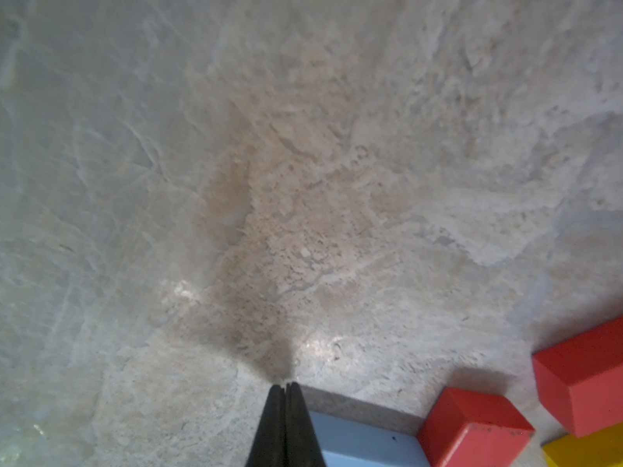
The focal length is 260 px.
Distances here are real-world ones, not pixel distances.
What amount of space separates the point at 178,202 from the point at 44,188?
0.116 feet

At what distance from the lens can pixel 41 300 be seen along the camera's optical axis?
0.073 meters

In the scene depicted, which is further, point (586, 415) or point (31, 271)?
point (586, 415)

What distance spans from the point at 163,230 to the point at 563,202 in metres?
0.118

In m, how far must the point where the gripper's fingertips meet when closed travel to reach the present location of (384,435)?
0.049

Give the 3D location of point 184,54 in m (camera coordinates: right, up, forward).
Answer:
(-0.030, 0.039, 0.060)

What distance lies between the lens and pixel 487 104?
0.073m

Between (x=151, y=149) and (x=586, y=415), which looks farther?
(x=586, y=415)

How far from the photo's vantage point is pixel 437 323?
95mm

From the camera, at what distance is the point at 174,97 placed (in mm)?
62

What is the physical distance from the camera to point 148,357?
8.5cm

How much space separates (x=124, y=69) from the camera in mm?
59

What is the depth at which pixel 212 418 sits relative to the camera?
9.7 centimetres

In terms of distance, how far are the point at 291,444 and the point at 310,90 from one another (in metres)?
0.083

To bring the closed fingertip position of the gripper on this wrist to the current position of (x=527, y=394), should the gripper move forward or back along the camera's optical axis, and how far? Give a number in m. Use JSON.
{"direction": "forward", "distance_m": 0.021}

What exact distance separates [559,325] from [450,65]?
94 mm

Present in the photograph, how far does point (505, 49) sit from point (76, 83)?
0.338ft

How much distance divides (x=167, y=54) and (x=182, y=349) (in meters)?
0.082

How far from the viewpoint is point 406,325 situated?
94 millimetres

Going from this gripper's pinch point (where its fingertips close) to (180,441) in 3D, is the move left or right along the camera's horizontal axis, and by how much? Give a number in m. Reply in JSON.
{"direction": "left", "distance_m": 0.045}

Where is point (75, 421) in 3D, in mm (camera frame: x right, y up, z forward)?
(-92, -68, 90)

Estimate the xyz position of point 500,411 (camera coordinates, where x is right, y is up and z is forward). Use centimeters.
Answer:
(7.2, -6.4, 10.5)

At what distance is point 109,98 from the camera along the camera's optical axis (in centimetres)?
6.0

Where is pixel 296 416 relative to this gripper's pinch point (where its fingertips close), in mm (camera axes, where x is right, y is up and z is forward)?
(5, 5, -20)
